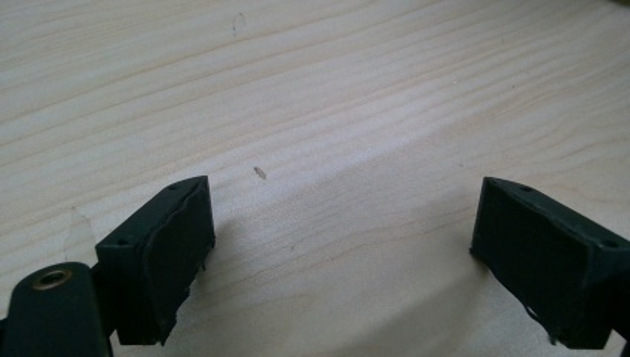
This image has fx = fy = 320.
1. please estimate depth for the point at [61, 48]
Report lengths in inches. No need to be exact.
6 in
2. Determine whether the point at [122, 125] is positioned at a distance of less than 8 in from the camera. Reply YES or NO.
YES
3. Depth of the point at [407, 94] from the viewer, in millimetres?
129 mm
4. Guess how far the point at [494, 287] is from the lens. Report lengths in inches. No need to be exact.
4 in
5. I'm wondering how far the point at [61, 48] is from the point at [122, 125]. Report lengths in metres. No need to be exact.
0.06 m
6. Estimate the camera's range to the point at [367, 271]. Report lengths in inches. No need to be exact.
4 in
